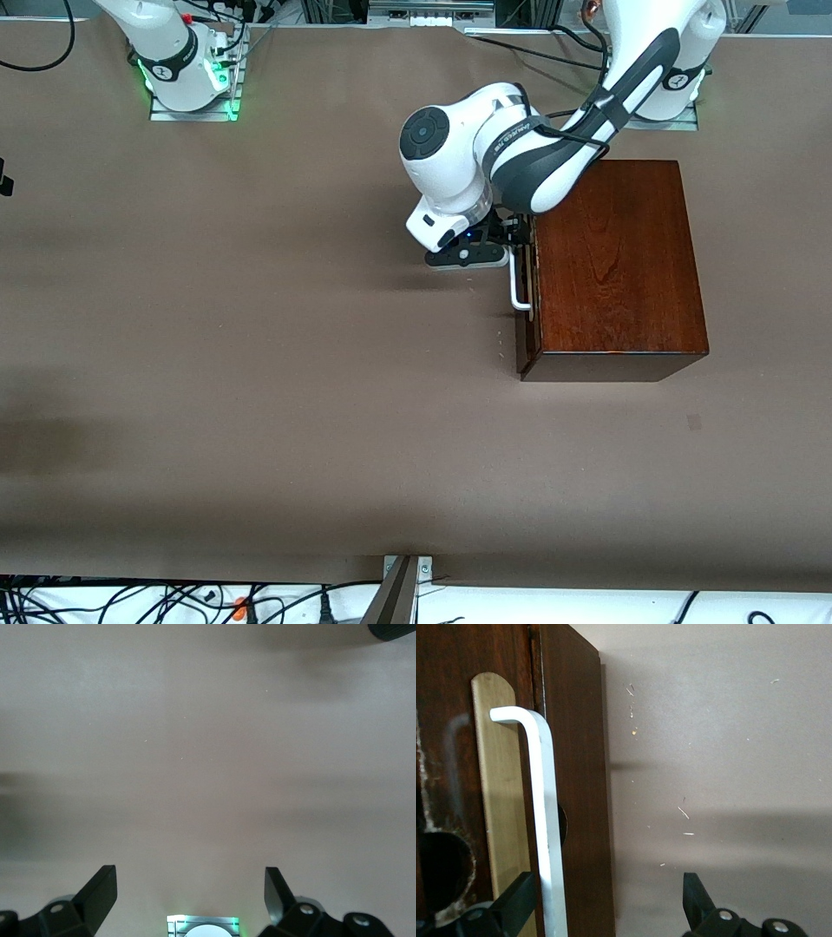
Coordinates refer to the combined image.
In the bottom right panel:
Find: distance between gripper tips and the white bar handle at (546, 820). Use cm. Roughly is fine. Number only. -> 6
